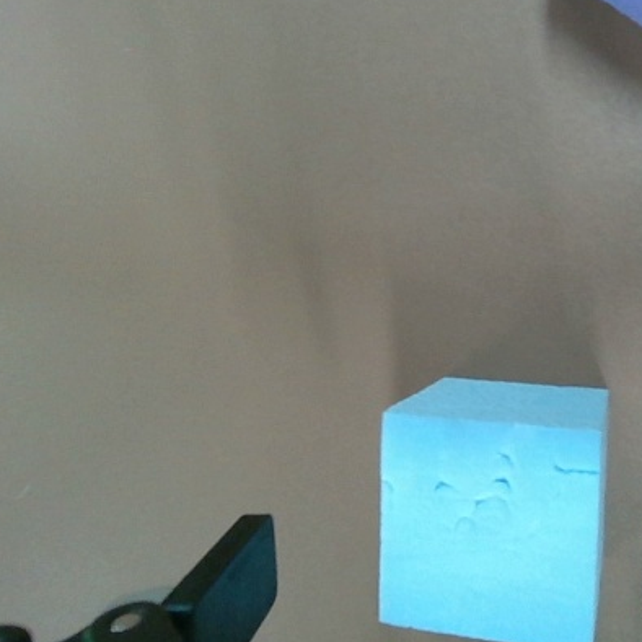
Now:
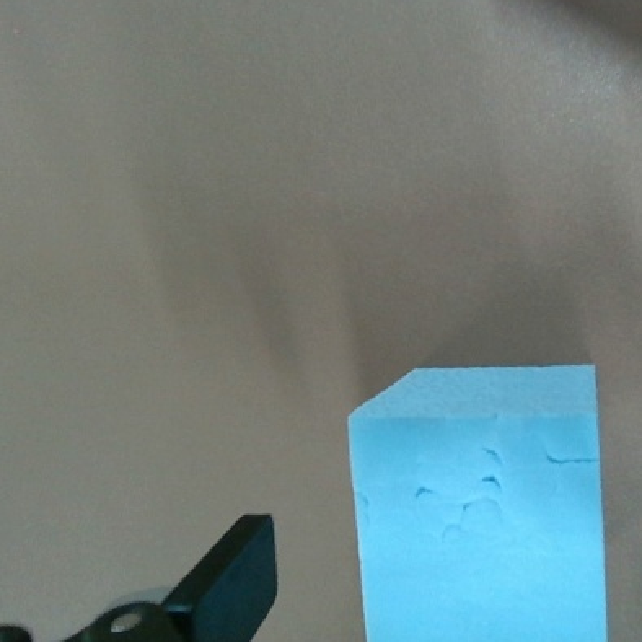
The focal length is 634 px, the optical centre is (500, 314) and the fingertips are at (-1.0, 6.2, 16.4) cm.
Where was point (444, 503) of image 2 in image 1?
[460, 497]
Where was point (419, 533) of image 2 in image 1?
[435, 522]
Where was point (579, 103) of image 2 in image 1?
[615, 151]
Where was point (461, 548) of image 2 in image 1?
[471, 539]
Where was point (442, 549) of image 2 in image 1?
[454, 539]
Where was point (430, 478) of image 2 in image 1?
[450, 474]
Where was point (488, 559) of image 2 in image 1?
[493, 552]
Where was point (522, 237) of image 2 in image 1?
[553, 267]
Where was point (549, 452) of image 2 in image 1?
[557, 462]
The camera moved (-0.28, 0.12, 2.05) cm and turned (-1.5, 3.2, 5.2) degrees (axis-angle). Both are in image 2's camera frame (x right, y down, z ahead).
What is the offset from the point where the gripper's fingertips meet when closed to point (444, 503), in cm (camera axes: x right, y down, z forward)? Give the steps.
Match in image 1: (460, 497)
Lens distortion: small
With the camera's turn undone = (460, 497) rotated by (1.5, -3.2, -5.2) degrees = (441, 484)
Parallax in y = 484 - 503 = -19 px
Pixels from centre = 484 - 314 = 170 px
Depth = (focal length * move down - pixels from centre * move ahead) / parallax = (634 * 0.12 - 170 * 2.05) / (-19) = (76.08 - 348.5) / (-19) = -272.42 / (-19) = 14.3 cm
Right of the camera = (x - centre x) * depth / focal length = (444 - 500) * 14.3 / 634 = -1.3 cm
Down from the camera = (y - centre y) * depth / focal length = (503 - 314) * 14.3 / 634 = 4.3 cm
From the fingertips = (right, down, depth) - fingertips = (-1.3, 4.3, 14.3) - (-1.0, 6.2, 16.4) = (-0.3, -1.9, -2.1) cm
If I closed now, would that point be between the fingertips? no
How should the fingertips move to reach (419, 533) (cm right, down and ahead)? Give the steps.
Match in image 1: (435, 522)
Lens distortion: small
With the camera's turn undone = (435, 522) rotated by (1.5, -3.2, -5.2) degrees = (418, 512)
Parallax in y = 512 - 533 = -21 px
Pixels from centre = 512 - 314 = 198 px
Depth = (focal length * move down - pixels from centre * move ahead) / parallax = (634 * 0.12 - 198 * 2.05) / (-21) = (76.08 - 405.9) / (-21) = -329.82 / (-21) = 15.7 cm
Right of the camera = (x - centre x) * depth / focal length = (419 - 500) * 15.7 / 634 = -2.0 cm
Down from the camera = (y - centre y) * depth / focal length = (533 - 314) * 15.7 / 634 = 5.4 cm
From the fingertips = (right, down, depth) - fingertips = (-2.0, 5.4, 15.7) - (-1.0, 6.2, 16.4) = (-1.0, -0.8, -0.7) cm
If I closed now, would that point be between the fingertips? yes
